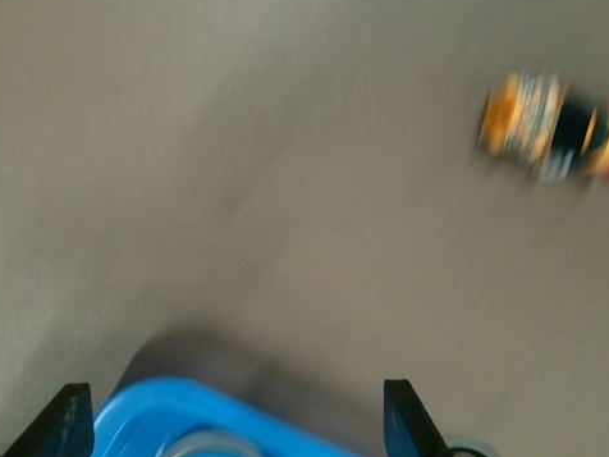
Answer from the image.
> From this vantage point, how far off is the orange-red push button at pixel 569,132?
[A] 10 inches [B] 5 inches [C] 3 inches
[A] 10 inches
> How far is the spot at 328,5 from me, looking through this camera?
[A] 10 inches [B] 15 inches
[A] 10 inches
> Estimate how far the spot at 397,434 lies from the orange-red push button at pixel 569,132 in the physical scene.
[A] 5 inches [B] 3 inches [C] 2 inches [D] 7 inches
[D] 7 inches
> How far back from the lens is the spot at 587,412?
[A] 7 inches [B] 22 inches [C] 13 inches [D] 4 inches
[C] 13 inches
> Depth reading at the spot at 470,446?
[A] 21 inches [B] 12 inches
[B] 12 inches
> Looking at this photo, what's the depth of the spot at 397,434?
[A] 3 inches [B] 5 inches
[B] 5 inches
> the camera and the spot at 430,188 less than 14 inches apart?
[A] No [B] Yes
[B] Yes
